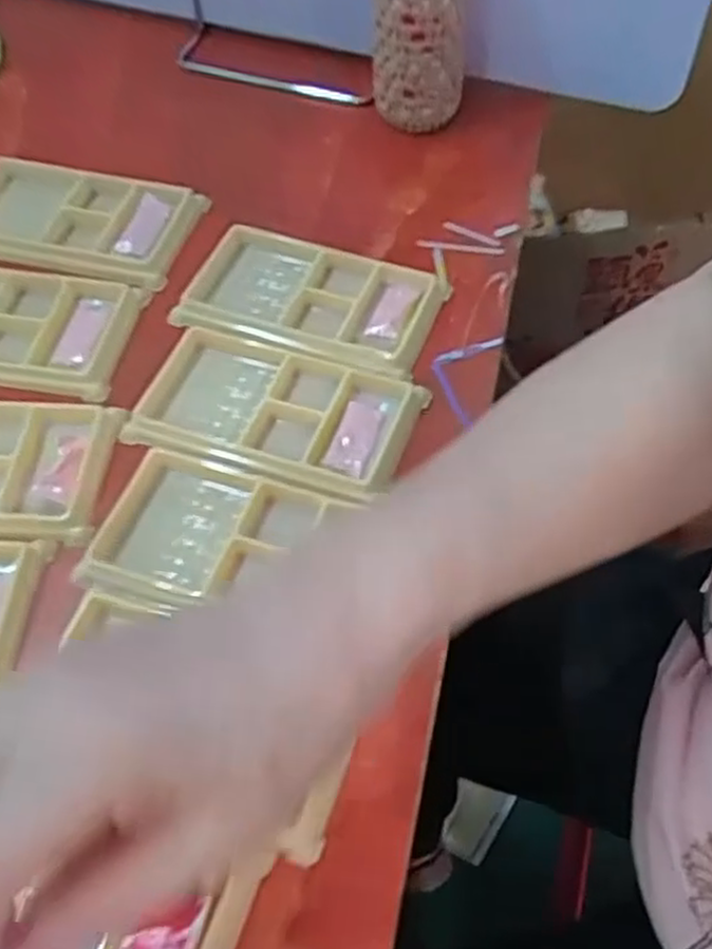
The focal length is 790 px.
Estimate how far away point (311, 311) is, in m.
0.437
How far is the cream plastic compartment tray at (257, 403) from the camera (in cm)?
40.5
